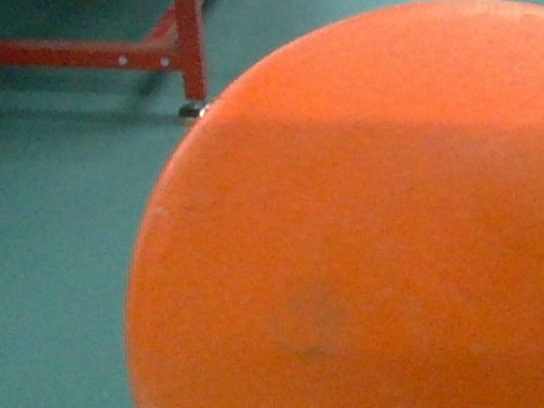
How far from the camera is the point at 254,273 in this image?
0.067 metres

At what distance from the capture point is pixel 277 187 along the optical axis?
0.069 meters

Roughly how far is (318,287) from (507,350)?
0.69 inches

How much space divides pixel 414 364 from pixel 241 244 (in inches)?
0.75

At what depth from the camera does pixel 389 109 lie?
72 mm

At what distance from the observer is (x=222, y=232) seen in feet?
0.224

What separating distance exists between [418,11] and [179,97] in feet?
5.120

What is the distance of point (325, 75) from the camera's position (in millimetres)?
75

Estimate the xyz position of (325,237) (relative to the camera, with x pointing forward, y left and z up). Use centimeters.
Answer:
(6.7, -0.5, -0.3)

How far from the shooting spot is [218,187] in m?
0.070

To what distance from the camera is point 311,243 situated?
0.219ft

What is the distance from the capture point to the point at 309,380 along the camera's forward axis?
63mm

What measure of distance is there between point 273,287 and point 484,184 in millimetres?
22

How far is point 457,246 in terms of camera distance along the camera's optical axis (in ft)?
0.213

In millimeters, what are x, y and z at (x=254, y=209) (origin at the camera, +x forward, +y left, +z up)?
(69, 2, 0)

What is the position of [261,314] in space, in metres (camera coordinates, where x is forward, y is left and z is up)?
(0.065, 0.001, -0.010)

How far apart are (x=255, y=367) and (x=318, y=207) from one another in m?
0.016
